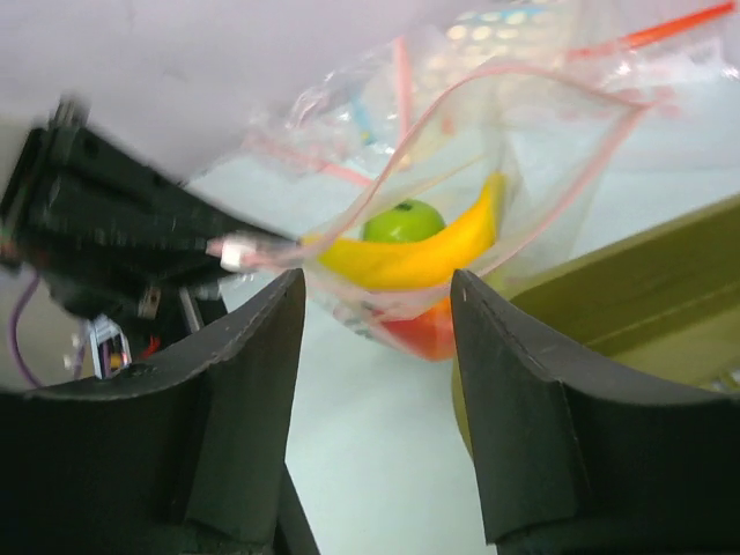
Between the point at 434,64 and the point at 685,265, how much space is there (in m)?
0.548

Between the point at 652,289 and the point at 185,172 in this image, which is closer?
the point at 652,289

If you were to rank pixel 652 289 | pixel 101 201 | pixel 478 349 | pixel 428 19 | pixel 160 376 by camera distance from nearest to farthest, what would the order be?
pixel 160 376, pixel 478 349, pixel 101 201, pixel 652 289, pixel 428 19

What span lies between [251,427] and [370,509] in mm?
321

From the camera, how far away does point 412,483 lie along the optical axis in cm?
38.1

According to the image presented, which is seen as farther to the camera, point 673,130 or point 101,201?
point 673,130

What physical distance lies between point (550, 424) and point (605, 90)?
691mm

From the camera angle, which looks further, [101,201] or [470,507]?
[470,507]

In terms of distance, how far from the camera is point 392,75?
0.737 metres

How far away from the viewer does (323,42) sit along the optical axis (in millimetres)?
696

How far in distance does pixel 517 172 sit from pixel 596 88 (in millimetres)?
186

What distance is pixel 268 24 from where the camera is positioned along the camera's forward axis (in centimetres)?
64.3

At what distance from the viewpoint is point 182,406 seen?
0.067 meters

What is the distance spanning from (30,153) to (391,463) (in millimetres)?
338

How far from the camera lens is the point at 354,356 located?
18.47 inches

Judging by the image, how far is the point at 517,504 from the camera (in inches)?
3.50

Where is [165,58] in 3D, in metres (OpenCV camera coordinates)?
(-0.285, -0.300, 0.608)

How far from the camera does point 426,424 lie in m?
0.410

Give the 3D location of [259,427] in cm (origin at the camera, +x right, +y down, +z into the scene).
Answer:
(-2.7, 3.4, 10.4)

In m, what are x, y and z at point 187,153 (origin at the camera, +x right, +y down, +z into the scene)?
(-0.294, -0.198, 0.706)

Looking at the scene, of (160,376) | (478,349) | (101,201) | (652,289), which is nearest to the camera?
(160,376)

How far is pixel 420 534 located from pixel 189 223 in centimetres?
29.4

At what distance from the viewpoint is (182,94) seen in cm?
64.8
